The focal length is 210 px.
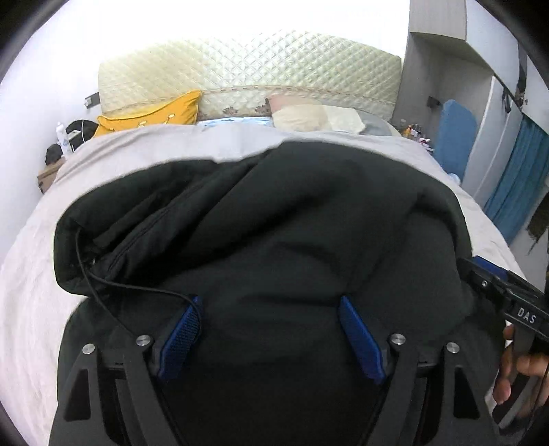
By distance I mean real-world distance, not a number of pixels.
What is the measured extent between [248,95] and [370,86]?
2.242 ft

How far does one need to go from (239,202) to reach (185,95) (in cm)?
102.9

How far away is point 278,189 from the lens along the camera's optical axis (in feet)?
0.378

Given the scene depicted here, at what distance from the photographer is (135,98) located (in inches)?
30.12

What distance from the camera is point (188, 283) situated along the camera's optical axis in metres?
0.116

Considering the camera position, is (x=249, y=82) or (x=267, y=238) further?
(x=249, y=82)

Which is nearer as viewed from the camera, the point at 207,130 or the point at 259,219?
the point at 259,219

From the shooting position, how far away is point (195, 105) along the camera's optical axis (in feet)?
2.655

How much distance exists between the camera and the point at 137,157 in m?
0.558

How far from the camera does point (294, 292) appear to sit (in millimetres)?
109

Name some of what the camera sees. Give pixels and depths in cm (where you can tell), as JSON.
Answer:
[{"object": "quilted cream headboard", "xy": [247, 72], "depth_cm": 80.6}, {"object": "thin black drawstring", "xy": [119, 284]}, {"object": "yellow cushion", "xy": [154, 113], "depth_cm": 76.4}, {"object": "large black hooded garment", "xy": [275, 220]}, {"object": "grey bed sheet", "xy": [31, 274]}, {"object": "blue board", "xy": [456, 137]}]

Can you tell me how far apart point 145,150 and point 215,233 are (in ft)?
2.280

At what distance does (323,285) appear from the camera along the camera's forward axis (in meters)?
0.111

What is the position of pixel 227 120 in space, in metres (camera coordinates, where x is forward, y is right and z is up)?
(0.848, -0.202, 0.543)

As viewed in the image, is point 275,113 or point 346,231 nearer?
point 346,231

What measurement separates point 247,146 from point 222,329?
578mm

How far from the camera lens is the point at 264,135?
63.2 cm

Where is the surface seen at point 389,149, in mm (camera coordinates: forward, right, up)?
(655, 448, 340)
